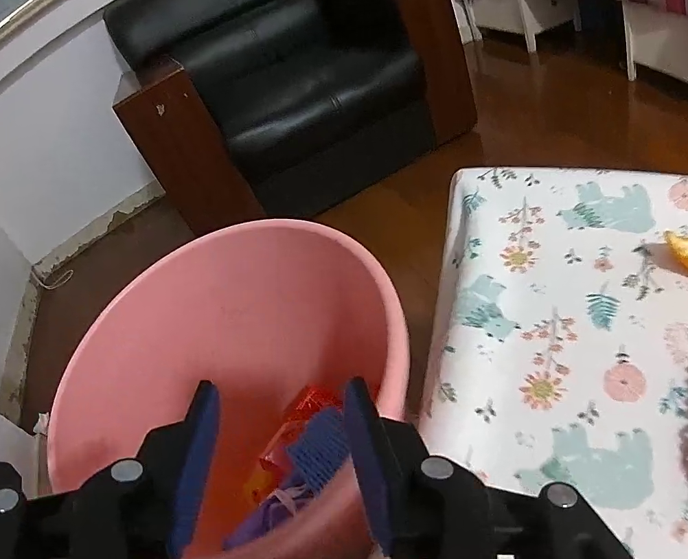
> How far from the camera would you say the spot at 16,268 is? Report lengths in inches. Roughly is fine. Answer in a sentence.
From the lens, the spot at 16,268 is about 54 in away.
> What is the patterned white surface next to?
The patterned white surface is next to the big pink tub.
> Could you tell me how far apart the spot at 16,268 and the spot at 476,6 really are? Report lengths in inches. Roughly is fine. Answer in a sentence.
As the crow flies, the spot at 16,268 to the spot at 476,6 is 95 in.
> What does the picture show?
A two-fingered gripper is held over a pink tub with a few colorful items inside, beside a surface with a floral and animal print, with a black sofa behind on a brown floor.
> checking depth order, the spot at 476,6 or the spot at 386,197 nearer the camera? Answer in a sentence.
Depth-wise, of the spot at 476,6 and the spot at 386,197, the nearer is the spot at 386,197.
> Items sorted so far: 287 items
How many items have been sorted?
287 items
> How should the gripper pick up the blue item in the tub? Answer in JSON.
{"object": "blue item in the tub", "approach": "from above, clear of the rim", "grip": "gentle pinch", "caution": "avoid catching the red and purple items beside it"}
> Checking: how far is the point at 319,448 from my camera right now? Report lengths in inches. Roughly is fine. Answer in a sentence.
The point at 319,448 has a depth from the camera of 12 in.
